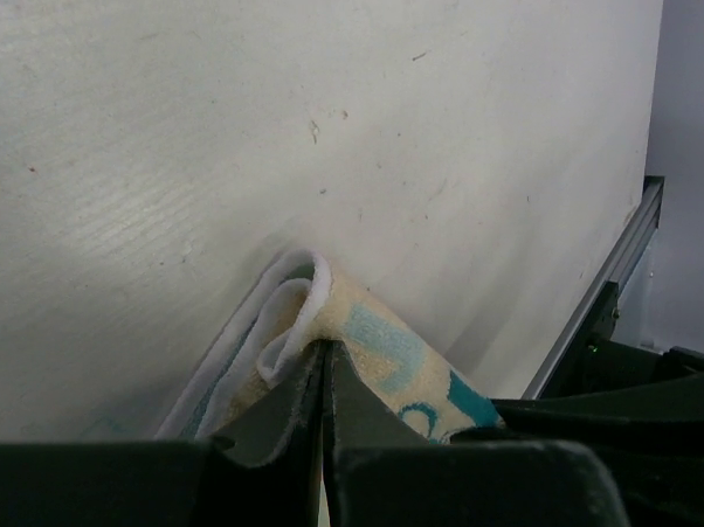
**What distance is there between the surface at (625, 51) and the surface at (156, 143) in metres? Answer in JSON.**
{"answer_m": 0.407}

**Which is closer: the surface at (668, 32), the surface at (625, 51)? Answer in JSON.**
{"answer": "surface at (625, 51)"}

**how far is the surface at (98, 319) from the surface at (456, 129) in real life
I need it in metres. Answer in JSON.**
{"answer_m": 0.167}

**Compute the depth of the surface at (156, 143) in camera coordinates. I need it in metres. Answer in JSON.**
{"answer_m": 0.112}

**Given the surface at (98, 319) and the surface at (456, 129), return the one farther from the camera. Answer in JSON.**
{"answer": "surface at (456, 129)"}

